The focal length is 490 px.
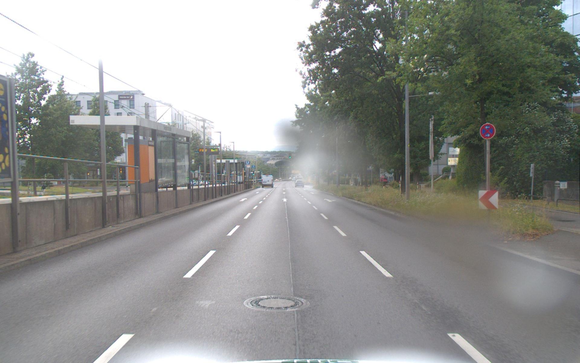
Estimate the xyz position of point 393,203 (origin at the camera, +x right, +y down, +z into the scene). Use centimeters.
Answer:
(482, 115, 2391)

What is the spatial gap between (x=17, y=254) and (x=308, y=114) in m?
50.1

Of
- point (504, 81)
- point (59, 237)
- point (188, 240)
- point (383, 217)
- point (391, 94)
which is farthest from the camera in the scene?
point (391, 94)

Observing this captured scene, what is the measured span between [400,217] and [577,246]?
344 inches

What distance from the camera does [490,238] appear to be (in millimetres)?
12512

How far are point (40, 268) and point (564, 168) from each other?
2647cm

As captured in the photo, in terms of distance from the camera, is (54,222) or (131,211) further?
(131,211)

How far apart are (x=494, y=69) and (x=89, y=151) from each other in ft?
218

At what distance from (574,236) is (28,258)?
42.4ft

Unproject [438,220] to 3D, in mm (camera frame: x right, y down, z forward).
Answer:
(4897, 1344, 16569)

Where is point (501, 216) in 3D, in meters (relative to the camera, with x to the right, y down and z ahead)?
(6.62, 1.14, 15.67)

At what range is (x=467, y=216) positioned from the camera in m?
14.5

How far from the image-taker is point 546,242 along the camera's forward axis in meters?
12.0

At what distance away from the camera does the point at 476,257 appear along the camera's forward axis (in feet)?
32.4

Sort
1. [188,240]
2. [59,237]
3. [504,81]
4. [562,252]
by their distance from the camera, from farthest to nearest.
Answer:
[504,81], [188,240], [59,237], [562,252]

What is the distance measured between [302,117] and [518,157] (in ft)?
111

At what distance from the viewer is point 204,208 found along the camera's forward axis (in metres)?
25.8

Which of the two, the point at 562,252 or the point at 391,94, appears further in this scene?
the point at 391,94

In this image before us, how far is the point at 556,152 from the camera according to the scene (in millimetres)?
25980

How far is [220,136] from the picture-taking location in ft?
131

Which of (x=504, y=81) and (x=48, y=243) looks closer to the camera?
(x=48, y=243)

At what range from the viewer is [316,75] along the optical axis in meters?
24.7

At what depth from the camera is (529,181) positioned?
26.4 metres
